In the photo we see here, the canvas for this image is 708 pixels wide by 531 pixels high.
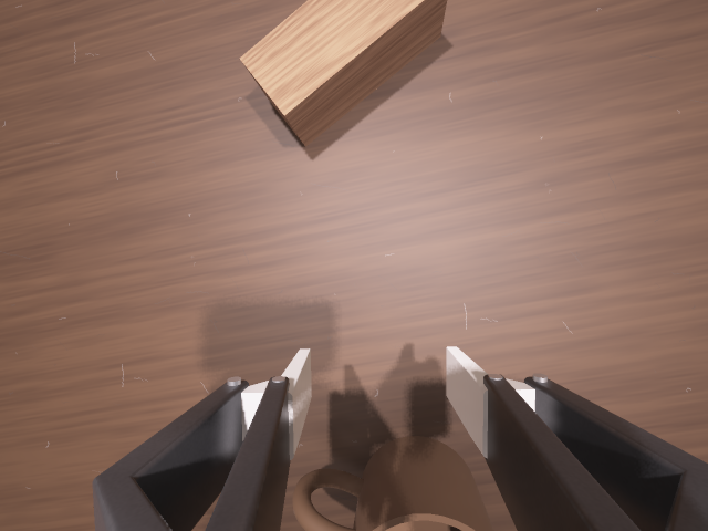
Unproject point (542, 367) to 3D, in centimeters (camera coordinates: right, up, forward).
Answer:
(12.1, -6.6, 23.7)

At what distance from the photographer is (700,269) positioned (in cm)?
22.8

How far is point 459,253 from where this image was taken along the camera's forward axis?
245 mm

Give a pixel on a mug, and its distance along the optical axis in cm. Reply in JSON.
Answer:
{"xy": [401, 491], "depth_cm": 18.3}

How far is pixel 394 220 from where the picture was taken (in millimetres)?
251

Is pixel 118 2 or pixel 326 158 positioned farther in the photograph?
pixel 118 2

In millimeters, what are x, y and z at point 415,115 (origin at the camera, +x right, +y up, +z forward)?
(42, 102, 252)

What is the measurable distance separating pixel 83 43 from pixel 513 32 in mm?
316

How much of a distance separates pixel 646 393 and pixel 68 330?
0.399 m

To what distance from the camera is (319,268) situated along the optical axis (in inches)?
10.06

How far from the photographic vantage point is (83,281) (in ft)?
0.903

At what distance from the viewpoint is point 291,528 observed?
25.1cm

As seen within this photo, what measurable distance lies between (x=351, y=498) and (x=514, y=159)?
25.0cm

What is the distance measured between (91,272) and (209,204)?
104 millimetres

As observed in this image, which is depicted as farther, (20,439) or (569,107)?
(20,439)

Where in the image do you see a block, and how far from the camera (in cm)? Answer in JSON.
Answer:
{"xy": [339, 55], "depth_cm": 20.8}

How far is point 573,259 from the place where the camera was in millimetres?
237

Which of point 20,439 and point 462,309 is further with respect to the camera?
point 20,439

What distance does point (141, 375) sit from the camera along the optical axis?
267mm
